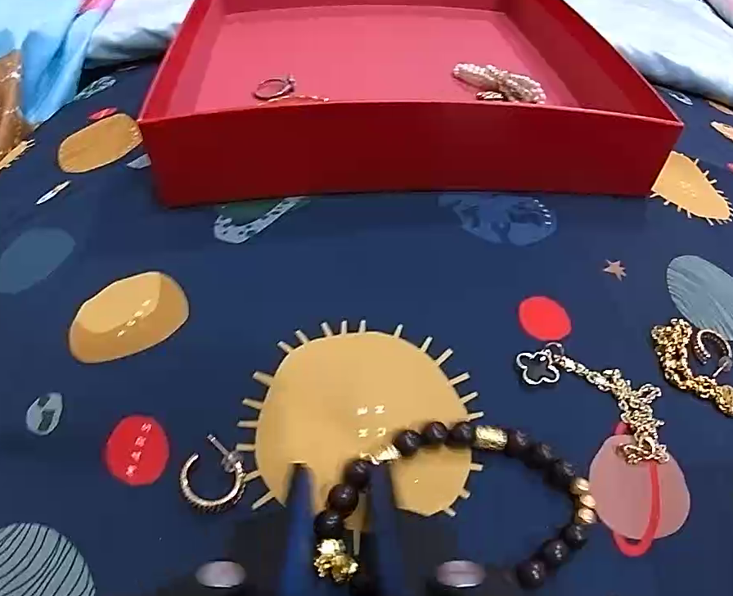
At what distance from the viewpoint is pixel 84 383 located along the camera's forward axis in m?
0.142

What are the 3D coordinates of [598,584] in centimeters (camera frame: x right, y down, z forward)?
(6.1, 7.1, 10.4)

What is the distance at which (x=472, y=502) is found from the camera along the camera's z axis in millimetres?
122

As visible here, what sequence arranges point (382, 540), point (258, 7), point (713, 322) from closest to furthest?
point (382, 540) → point (713, 322) → point (258, 7)

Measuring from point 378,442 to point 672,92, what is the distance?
44.5 cm

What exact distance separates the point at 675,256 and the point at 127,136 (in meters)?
0.300

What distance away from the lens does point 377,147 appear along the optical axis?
19.7 centimetres

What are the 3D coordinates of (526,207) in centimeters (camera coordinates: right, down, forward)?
(7.0, -4.0, 21.0)

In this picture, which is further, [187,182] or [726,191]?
[726,191]

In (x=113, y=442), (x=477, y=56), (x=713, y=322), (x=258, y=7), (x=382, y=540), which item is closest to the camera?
(x=382, y=540)

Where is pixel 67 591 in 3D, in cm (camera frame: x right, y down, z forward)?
(-7.6, 7.3, 9.5)

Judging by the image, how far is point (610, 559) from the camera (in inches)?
4.27

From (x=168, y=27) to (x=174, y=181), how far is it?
252 millimetres

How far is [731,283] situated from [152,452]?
243 mm

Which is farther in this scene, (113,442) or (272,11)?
(272,11)

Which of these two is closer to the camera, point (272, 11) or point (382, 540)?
point (382, 540)

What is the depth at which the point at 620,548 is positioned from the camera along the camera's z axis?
0.363 feet

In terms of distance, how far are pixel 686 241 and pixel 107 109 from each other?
1.203ft

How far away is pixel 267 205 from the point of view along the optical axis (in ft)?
0.685

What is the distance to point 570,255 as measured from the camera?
0.630 ft

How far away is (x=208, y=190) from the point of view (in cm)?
20.4

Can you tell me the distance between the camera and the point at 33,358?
14.8 centimetres

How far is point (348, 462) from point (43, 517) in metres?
0.089
